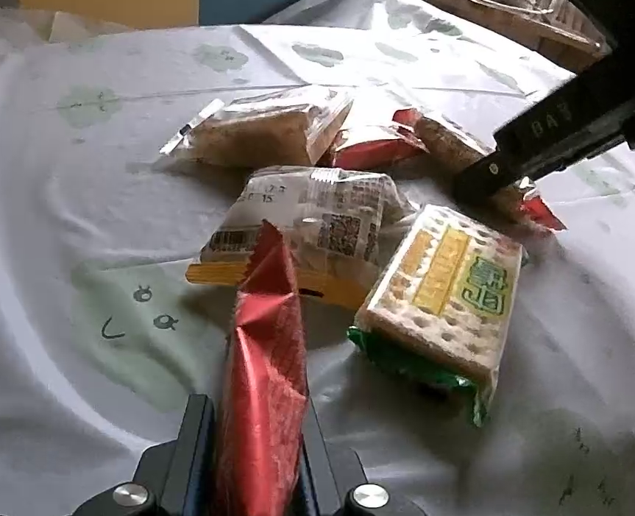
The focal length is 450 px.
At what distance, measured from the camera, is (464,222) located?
0.19 metres

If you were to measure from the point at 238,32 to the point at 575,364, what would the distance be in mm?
398

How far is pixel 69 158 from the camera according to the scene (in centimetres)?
20.3

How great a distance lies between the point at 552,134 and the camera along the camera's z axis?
0.507ft

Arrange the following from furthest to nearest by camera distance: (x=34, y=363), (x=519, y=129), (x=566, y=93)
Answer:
(x=519, y=129)
(x=566, y=93)
(x=34, y=363)

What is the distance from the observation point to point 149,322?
139mm

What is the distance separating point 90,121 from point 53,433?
0.647ft

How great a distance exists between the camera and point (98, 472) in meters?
0.10

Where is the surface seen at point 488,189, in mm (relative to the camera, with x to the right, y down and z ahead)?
(90, -36, 224)

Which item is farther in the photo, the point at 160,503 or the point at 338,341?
the point at 338,341

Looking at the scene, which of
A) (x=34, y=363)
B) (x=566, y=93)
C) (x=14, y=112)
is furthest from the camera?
(x=14, y=112)

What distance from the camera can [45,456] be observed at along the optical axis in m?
0.10

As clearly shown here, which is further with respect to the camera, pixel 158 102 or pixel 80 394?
pixel 158 102

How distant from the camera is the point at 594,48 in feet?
3.33

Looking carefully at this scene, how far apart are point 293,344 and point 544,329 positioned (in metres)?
0.12

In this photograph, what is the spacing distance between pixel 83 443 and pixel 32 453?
15 mm

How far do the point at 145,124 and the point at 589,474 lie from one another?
0.27m

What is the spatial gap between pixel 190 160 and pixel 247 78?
0.13m

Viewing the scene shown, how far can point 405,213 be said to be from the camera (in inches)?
7.24

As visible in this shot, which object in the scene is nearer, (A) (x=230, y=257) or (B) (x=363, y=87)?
(A) (x=230, y=257)

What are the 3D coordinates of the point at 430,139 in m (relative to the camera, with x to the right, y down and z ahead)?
(0.066, -0.068, 0.252)

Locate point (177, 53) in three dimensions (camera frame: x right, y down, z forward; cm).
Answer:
(-11.2, -17.5, 34.1)

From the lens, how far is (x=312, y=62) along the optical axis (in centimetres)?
36.3
